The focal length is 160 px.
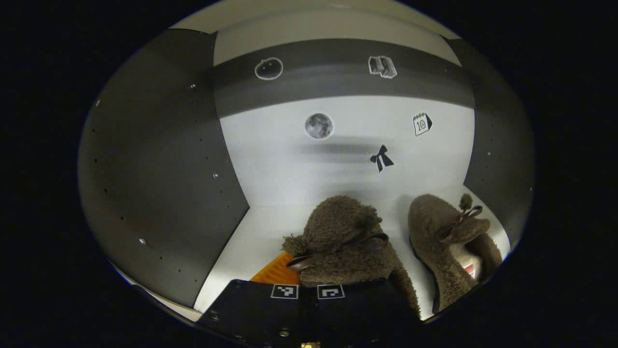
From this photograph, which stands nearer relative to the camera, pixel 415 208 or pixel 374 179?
pixel 415 208

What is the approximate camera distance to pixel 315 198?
10.63 inches

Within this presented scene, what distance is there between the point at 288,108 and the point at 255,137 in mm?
70

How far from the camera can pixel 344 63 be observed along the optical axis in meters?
0.158

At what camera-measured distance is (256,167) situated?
0.244 m

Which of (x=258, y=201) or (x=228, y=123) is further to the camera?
(x=258, y=201)

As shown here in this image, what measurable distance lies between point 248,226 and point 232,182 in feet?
0.309

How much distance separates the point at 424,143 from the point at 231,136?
32.3cm

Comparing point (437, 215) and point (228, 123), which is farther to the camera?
point (228, 123)

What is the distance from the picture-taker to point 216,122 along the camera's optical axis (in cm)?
19.7

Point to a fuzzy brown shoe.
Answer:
[345,247]

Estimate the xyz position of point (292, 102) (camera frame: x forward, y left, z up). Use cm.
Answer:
(19.4, 2.2, 11.7)

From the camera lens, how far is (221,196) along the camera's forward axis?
20.9 centimetres

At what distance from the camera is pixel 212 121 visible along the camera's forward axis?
188 millimetres

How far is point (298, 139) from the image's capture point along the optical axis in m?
0.219

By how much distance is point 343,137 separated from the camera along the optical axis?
0.705 ft

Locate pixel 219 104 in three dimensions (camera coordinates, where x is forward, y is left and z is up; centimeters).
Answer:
(19.0, 14.1, 12.8)
